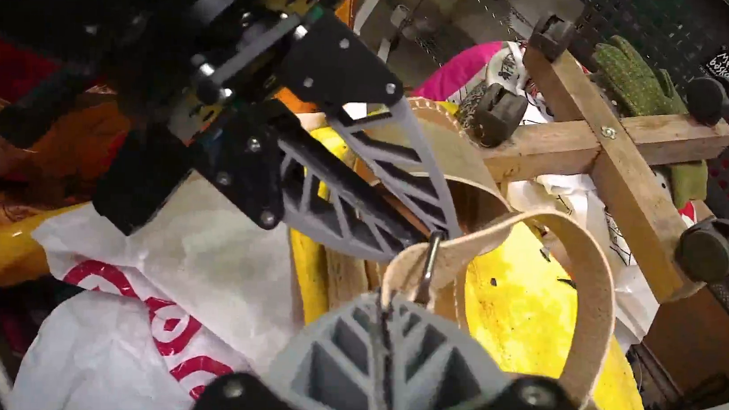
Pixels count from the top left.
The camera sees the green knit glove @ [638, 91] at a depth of 0.49 metres.
